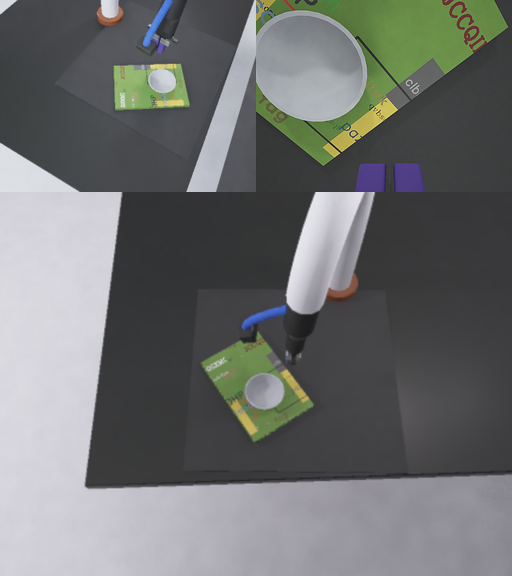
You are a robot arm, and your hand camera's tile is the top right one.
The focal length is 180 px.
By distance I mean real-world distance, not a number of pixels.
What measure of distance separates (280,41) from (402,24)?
0.293ft

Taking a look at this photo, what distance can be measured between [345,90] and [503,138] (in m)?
0.169

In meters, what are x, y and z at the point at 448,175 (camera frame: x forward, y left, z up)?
(0.206, -0.072, -0.090)

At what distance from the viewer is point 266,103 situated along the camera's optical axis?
162mm

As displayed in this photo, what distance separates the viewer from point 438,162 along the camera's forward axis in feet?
0.655

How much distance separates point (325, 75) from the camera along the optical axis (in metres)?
0.149

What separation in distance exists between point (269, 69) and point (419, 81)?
4.52 inches

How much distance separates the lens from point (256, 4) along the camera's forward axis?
0.135 metres

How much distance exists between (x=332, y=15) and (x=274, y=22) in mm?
38

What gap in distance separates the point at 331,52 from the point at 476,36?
0.376ft

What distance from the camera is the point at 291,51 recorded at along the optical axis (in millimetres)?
142

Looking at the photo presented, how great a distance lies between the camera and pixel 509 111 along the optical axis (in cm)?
17.9

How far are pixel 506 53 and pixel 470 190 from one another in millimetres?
160

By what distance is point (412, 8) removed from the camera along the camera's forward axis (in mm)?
136

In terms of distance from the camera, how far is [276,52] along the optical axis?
137 millimetres

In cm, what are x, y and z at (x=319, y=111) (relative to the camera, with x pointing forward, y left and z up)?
(14.8, 5.1, -1.2)

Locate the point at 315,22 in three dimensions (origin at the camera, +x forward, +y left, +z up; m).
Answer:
(0.125, 0.046, 0.049)

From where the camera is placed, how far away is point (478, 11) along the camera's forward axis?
137mm
